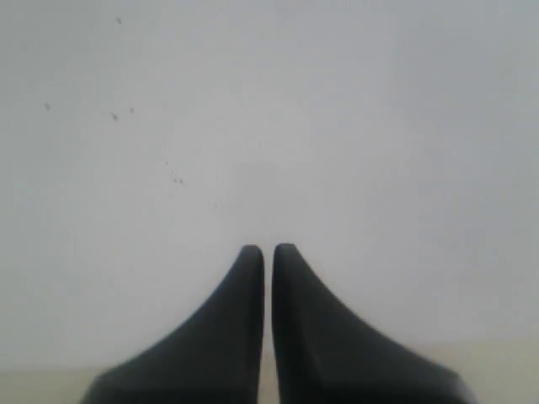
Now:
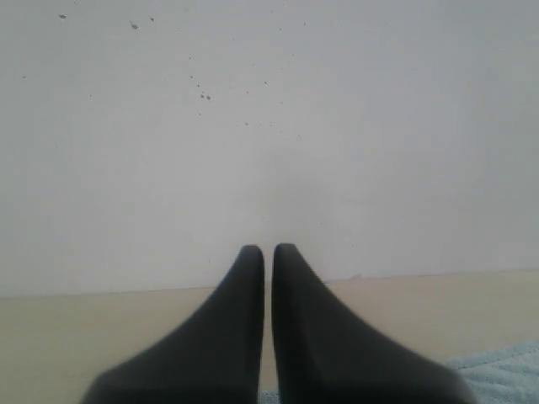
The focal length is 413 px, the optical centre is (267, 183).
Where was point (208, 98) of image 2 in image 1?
[179, 183]
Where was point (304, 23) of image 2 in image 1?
[269, 121]
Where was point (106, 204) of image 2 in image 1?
[76, 279]
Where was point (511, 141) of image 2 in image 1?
[449, 225]
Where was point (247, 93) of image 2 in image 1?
[215, 179]
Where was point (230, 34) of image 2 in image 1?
[202, 128]
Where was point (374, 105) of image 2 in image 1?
[329, 192]
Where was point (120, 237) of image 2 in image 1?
[87, 310]
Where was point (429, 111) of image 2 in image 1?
[378, 198]
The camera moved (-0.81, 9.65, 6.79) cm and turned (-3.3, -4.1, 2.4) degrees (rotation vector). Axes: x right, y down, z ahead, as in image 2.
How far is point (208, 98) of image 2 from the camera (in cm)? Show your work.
In image 1: (179, 183)
Lens distortion: small
With the camera's turn undone = (179, 183) rotated by (3.3, 4.1, -2.4) degrees = (209, 162)
Disparity in y = 162 − 98 = 64 px
Pixels from centre = 162 − 183 = -21 px
Depth = (focal length × move down − pixels from centre × move ahead) ÷ disparity = (413 × 9.65 − (-21) × 6.79) ÷ 64 = (3985.45 − (-142.59)) ÷ 64 = 4128.04 ÷ 64 = 64.5 cm
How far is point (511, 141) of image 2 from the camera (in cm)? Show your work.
In image 1: (449, 225)
Lens distortion: small
With the camera's turn undone = (449, 225) rotated by (3.3, 4.1, -2.4) degrees = (486, 194)
Disparity in y = 194 − 141 = 53 px
Pixels from centre = 194 − 183 = 11 px
Depth = (focal length × move down − pixels from centre × move ahead) ÷ disparity = (413 × 9.65 − 11 × 6.79) ÷ 53 = (3985.45 − 74.69) ÷ 53 = 3910.76 ÷ 53 = 73.8 cm
